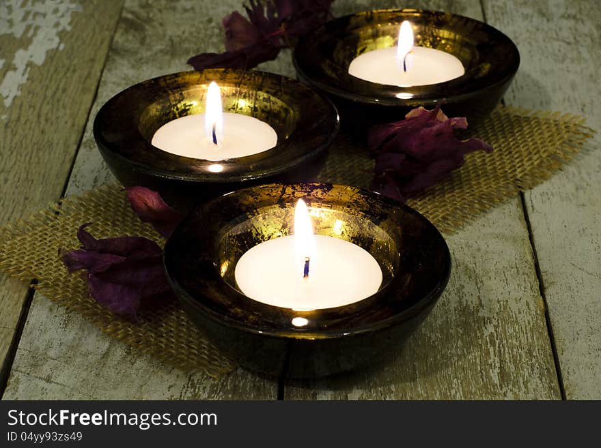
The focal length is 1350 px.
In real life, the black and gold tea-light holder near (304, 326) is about 71 millimetres long.
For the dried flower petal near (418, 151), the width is 32 millimetres.
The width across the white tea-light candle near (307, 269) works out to 38 millimetres.
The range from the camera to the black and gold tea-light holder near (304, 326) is 322 millimetres.
